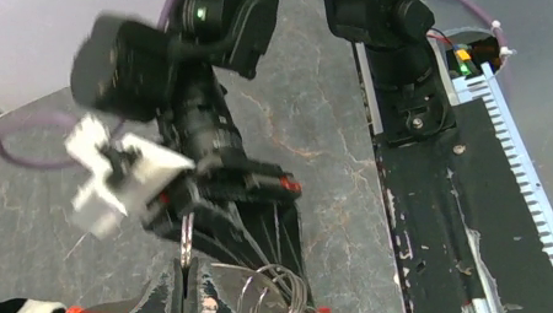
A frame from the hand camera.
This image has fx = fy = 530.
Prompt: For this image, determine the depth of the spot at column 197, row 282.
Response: about 4.7 in

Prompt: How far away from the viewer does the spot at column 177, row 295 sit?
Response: about 4.4 in

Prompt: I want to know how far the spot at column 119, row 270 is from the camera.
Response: about 24.3 in

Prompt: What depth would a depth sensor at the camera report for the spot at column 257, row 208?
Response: about 14.9 in

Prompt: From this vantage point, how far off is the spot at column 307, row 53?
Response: about 29.4 in

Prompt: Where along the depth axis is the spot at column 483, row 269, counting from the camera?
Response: about 18.6 in

